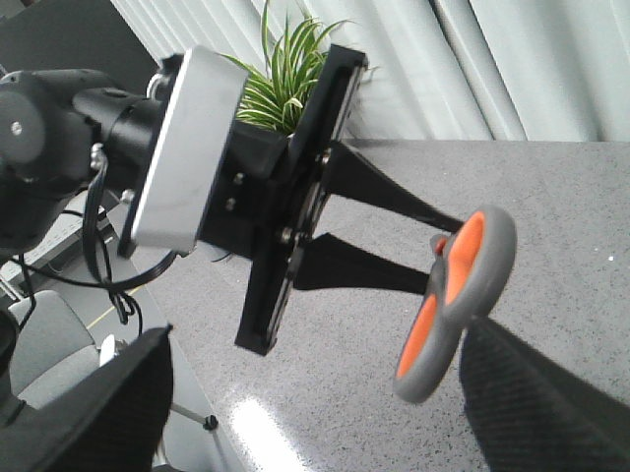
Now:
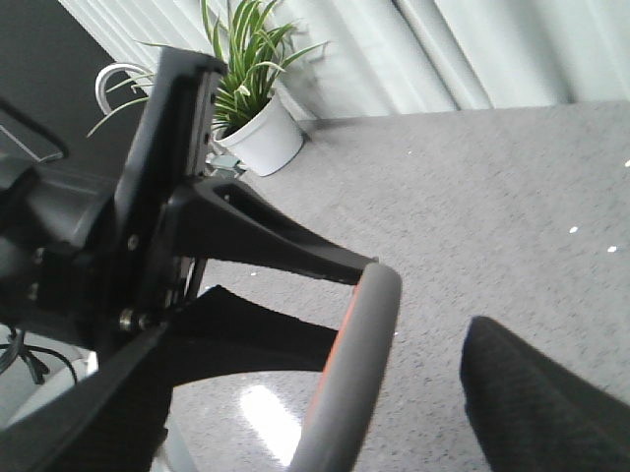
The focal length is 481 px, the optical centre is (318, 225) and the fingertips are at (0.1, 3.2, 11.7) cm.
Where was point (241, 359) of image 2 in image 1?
[358, 276]
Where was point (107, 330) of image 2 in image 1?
[267, 243]
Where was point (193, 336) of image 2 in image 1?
[326, 255]
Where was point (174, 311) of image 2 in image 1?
[307, 242]
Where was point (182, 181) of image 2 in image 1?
[328, 143]
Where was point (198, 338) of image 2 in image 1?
[329, 257]
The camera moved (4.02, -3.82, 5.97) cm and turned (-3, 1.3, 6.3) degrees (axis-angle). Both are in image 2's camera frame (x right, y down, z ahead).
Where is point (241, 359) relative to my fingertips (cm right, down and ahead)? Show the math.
Same point in image 1: (358, 276)
Lens distortion: small
Without the rotation = (358, 276) rotated by (3, -1.3, -6.3) degrees = (351, 247)
Shift in y = 247 − 359 = -112 px
Pixels from centre = 247 − 225 = 22 px
Depth = (focal length × move down − pixels from centre × move ahead) / shift = (481 × (-3.82) − 22 × 5.97) / (-112) = (-1837.42 − 131.34) / (-112) = -1968.76 / (-112) = 17.6 cm
Right of the camera = (x − centre x) × depth / focal length = (241 − 318) × 17.6 / 481 = -2.8 cm
Down from the camera = (y − centre y) × depth / focal length = (359 − 225) × 17.6 / 481 = 4.9 cm
From the fingertips = (right, down, depth) − fingertips = (-2.8, 4.9, 17.6) − (0.1, 3.2, 11.7) = (-2.9, 1.7, 5.9) cm
If I closed now, would that point be between the fingertips? no
